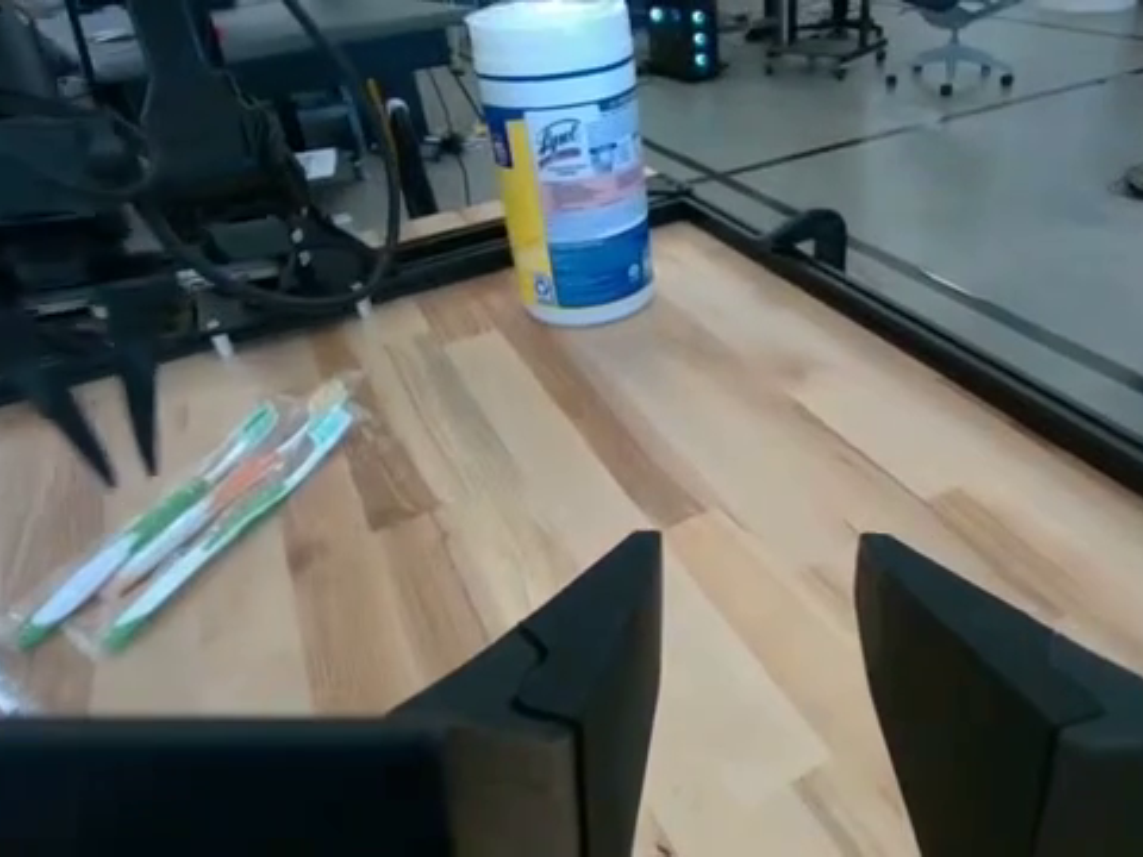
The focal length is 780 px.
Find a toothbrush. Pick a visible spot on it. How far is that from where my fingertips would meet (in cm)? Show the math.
Where the fingertips would meet: pixel (761, 563), depth ≈ 10.9 cm
Toothbrush: pixel (308, 453), depth ≈ 48.0 cm
Forward = object depth − fingertip depth = 48.0 − 10.9 = 37.1 cm
Right of the fingertips ≈ -24.5 cm
Down from the fingertips ≈ -0.5 cm
Total distance = √(forward² + right² + down²) = √(37.1² + (-24.5)² + (-0.5)²) = 44.5 cm
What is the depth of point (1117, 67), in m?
4.471
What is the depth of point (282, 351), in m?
0.593
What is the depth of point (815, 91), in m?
4.510
